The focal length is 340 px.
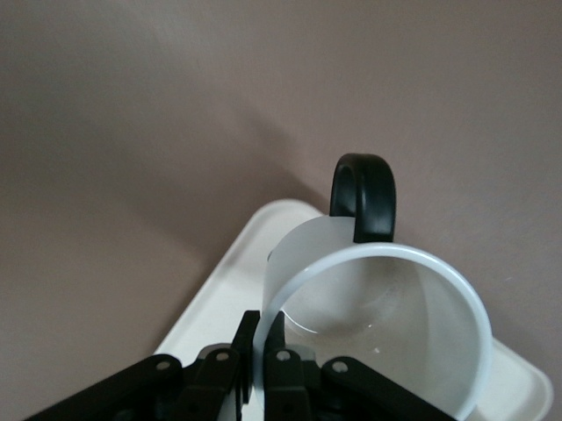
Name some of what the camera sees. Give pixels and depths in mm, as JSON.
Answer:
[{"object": "shiny black handle", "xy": [365, 197], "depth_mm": 120}]

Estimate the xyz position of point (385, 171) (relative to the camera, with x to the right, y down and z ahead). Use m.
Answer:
(0.037, -0.016, 0.124)

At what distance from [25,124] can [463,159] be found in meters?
0.334

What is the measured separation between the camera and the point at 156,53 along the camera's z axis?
0.803 ft

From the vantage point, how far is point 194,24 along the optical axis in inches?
9.47

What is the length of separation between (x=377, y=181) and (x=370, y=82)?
155 millimetres

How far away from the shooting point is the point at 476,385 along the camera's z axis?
13.0 centimetres

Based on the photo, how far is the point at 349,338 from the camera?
7.59 inches

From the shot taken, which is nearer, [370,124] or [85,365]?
[370,124]

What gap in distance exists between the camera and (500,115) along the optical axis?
0.252m

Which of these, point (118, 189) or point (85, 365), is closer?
point (118, 189)

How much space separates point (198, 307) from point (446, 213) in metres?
0.213

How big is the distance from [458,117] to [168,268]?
0.256 meters

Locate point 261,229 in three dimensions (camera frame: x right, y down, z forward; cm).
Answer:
(-1.8, 1.2, 26.7)

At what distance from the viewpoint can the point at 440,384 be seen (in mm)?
143

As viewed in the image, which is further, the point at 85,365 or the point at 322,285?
the point at 85,365

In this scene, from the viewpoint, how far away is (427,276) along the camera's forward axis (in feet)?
0.499

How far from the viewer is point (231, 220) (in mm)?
270
